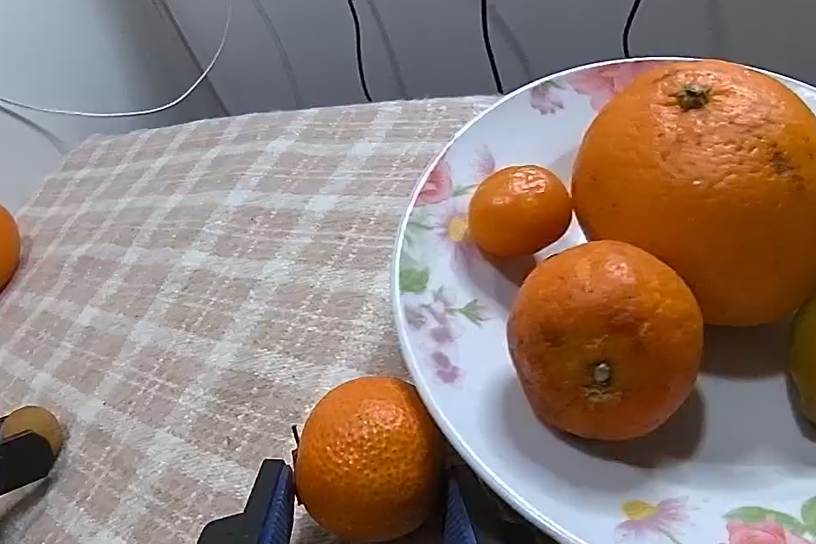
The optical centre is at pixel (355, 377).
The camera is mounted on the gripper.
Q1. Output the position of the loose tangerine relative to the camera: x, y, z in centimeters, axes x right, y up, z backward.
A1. (0.2, -2.3, -10.3)

